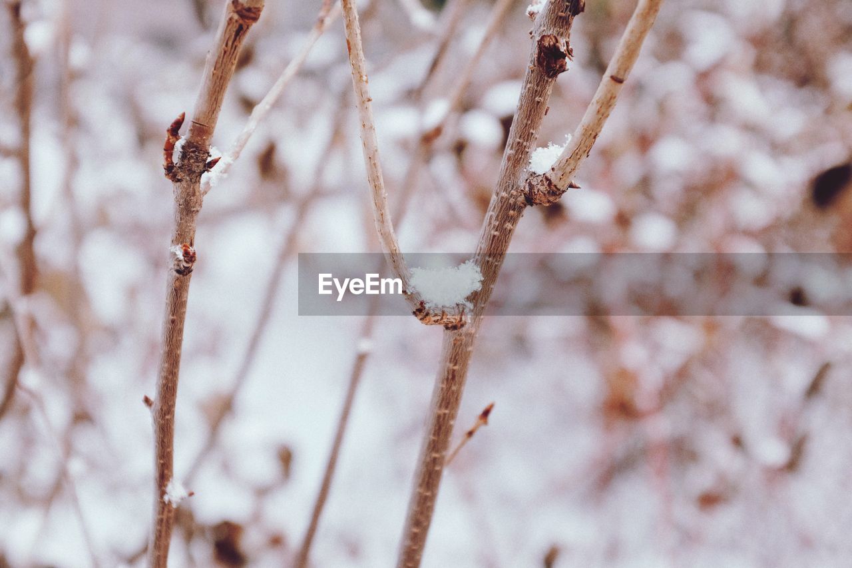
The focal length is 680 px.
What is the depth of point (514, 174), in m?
0.173
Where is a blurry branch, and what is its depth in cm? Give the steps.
Location: (373, 311)
Opposite edges: (295, 563), (500, 0)
Size in the image = √((500 − 295)² + (563 − 0)²) = 599 px
True size ≈ 25.6 cm
Depth = focal length × true size ÷ size in the image = 680 × 25.6 ÷ 599 = 29.1 cm
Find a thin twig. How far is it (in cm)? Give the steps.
Location: (470, 432)
Opposite edges: (444, 465), (493, 403)
Size in the image = √((493 − 444)² + (465 − 403)²) = 79 px
True size ≈ 2.4 cm
Depth = focal length × true size ÷ size in the image = 680 × 2.4 ÷ 79 = 20.7 cm
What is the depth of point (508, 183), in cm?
17.4
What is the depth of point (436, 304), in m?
0.172
